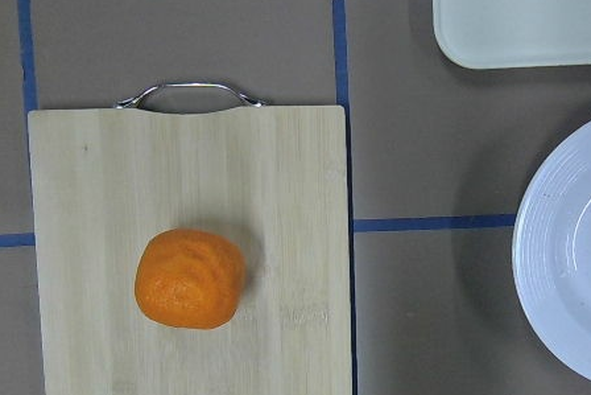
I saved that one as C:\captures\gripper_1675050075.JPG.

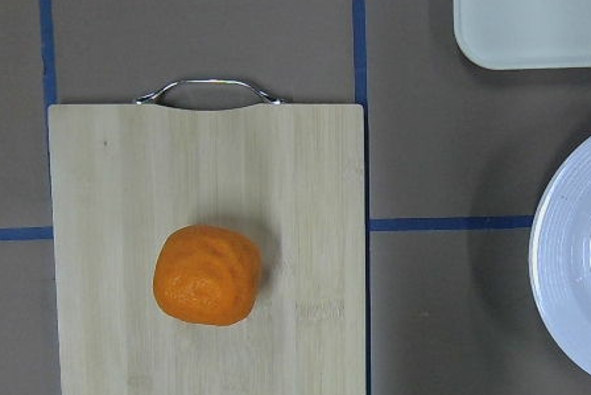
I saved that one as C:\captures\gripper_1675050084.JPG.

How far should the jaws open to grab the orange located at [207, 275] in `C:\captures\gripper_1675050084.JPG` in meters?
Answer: 0.074
